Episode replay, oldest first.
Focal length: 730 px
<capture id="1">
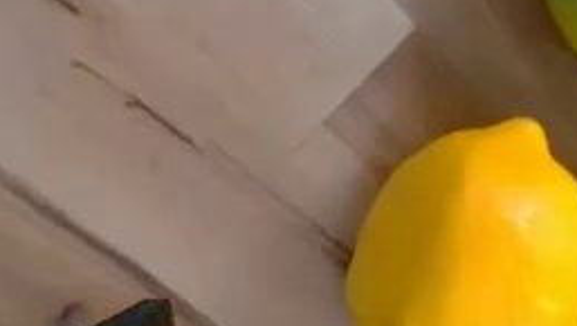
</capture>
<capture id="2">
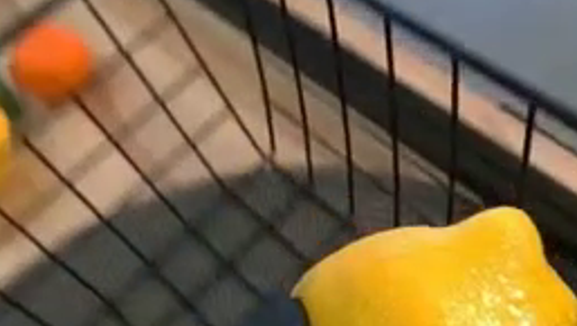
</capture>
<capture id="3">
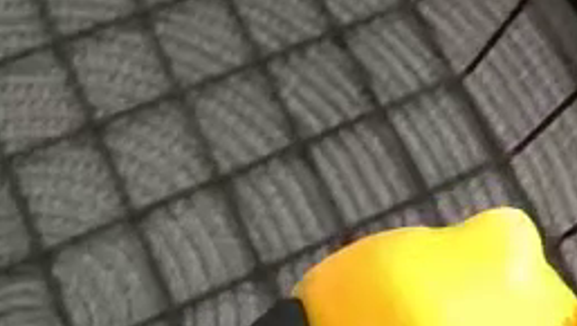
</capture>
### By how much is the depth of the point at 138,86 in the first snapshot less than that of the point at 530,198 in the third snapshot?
3.6 centimeters

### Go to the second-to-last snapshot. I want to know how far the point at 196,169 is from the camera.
38.2 centimeters

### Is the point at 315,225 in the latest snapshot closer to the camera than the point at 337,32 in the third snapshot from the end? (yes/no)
no

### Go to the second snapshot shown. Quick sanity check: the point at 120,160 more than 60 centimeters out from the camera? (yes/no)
no

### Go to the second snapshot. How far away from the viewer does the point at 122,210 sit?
38.0 centimeters

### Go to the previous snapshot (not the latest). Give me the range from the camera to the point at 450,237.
10.0 centimeters

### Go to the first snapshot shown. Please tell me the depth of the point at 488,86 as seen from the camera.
17.4 centimeters

